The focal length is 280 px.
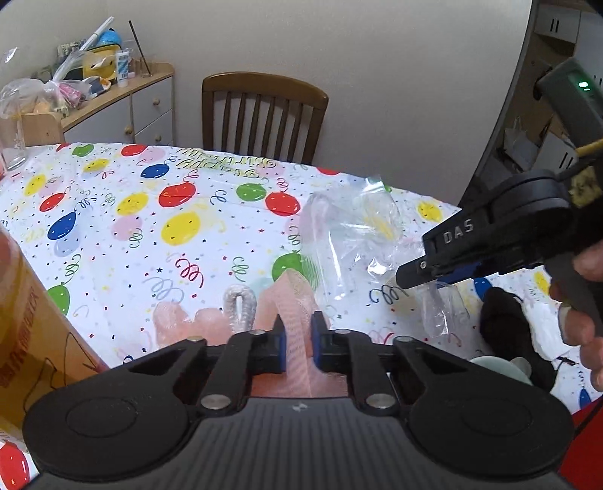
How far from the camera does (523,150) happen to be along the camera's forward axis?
193.9 cm

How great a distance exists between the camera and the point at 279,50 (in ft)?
2.612

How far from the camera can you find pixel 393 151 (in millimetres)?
1043

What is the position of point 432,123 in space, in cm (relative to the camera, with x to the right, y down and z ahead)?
(52.7, -50.8, 94.1)

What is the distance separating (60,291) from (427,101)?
1.164 m

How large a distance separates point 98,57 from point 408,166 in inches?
47.85

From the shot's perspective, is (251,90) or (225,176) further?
(251,90)

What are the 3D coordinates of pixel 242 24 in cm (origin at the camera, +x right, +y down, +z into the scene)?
(-19.6, -78.4, 72.6)

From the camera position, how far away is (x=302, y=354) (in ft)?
0.385

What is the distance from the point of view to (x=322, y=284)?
0.822 feet

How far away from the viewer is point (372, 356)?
0.083 meters

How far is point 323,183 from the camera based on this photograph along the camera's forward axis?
38.1 centimetres

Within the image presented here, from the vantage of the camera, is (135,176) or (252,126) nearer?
(135,176)

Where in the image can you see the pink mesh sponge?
(298, 302)

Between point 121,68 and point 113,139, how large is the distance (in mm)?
264

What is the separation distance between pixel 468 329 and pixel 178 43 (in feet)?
3.818

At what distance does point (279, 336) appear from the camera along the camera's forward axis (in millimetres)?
107
